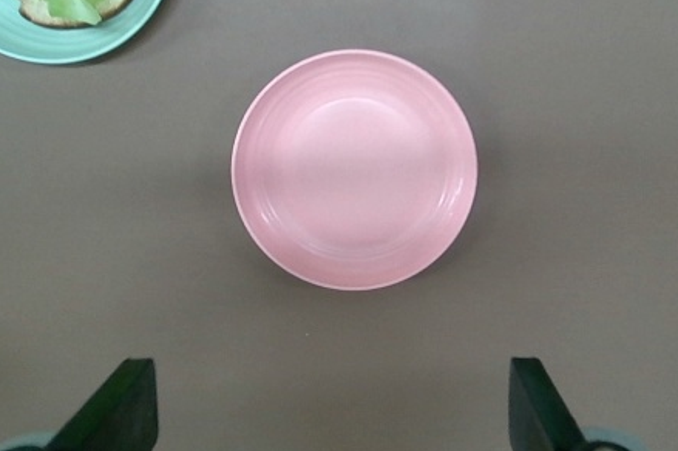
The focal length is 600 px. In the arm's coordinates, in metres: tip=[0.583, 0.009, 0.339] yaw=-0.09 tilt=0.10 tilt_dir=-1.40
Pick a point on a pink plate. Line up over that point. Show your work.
Pink plate: pixel (355, 162)
Going straight down, the gripper lands at: (349, 146)
Error right in the image: about 0.005 m
Error up in the image: about -0.014 m
Image right, in the arm's axes = (cos(yaw), sin(yaw)) = (cos(-0.09), sin(-0.09)) = (0.996, -0.090)
Image up, in the arm's axes = (-sin(yaw), cos(yaw)) = (0.090, 0.996)
Move = error right * image right + error up * image up = 0.005 * (0.996, -0.090) + (-0.014) * (0.090, 0.996) = (0.004, -0.014) m
Goal = tip + move = (0.583, 0.009) + (0.004, -0.014) = (0.587, -0.005) m
Distance to move = sqrt(0.004^2 + (-0.014)^2) = 0.015 m
Lined up before the move (within 0.02 m)? 0.015 < 0.02, so yes
